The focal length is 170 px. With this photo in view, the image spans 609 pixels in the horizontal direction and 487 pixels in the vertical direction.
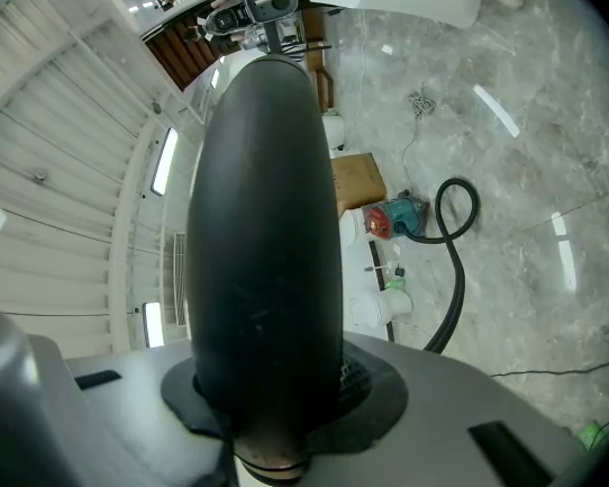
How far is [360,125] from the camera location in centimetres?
187.4

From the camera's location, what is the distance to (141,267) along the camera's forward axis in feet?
4.69

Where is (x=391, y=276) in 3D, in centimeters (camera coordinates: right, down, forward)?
(111.7, 41.4, 207.1)

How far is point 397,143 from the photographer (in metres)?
1.29

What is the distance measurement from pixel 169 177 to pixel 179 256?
51.55 inches

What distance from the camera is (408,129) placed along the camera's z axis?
108.0 cm

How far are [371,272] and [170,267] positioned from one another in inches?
111.88

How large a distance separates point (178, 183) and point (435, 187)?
3.27 meters

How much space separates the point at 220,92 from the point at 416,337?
682.2 centimetres

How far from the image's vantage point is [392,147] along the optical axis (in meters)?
1.38

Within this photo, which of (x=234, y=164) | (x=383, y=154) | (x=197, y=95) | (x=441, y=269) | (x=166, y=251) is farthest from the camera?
(x=197, y=95)

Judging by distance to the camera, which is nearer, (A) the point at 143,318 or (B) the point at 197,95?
(A) the point at 143,318

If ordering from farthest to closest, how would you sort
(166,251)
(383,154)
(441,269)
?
(166,251)
(383,154)
(441,269)

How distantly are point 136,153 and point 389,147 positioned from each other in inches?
111.39

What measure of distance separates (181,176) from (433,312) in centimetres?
380.5

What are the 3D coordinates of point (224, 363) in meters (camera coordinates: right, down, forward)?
(-0.032, 0.051, 0.058)

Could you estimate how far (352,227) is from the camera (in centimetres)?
180.3

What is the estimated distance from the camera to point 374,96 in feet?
4.30

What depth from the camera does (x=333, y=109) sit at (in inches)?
100.75

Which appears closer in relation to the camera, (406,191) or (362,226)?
(406,191)

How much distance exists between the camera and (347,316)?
2306 mm

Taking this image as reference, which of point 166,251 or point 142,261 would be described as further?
point 166,251

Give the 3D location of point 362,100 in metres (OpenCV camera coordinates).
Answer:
(0.696, -1.611, 1.571)
